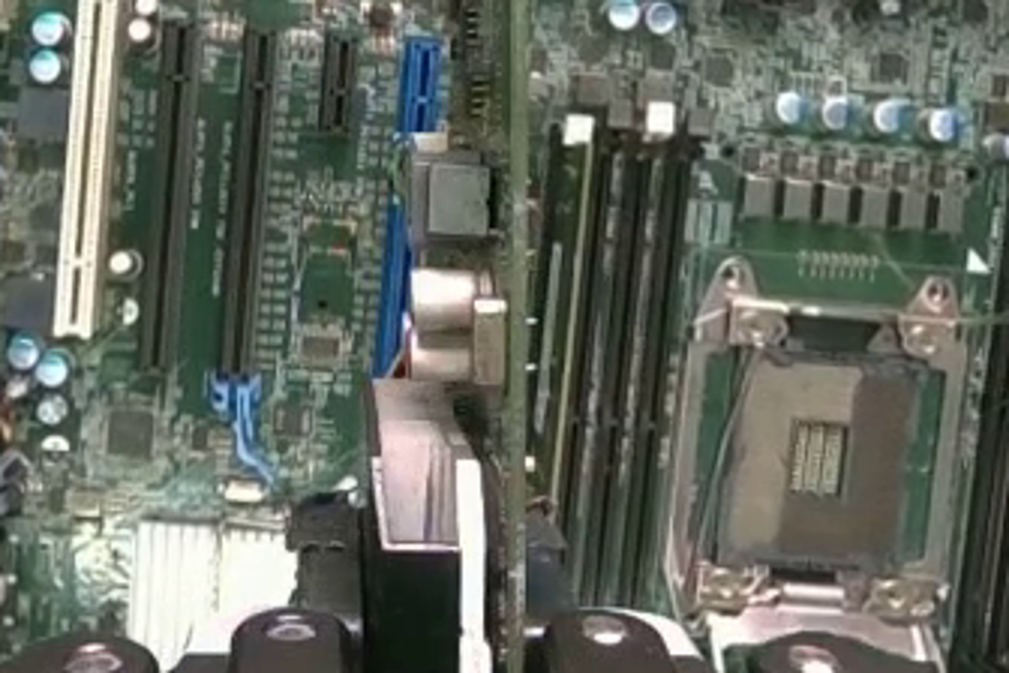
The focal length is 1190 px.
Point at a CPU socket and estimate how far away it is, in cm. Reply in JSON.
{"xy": [836, 449], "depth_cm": 31.6}
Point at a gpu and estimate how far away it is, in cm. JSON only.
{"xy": [448, 572], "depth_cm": 11.7}
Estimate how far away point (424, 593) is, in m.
0.12
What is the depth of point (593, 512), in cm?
31.3
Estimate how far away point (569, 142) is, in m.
0.29
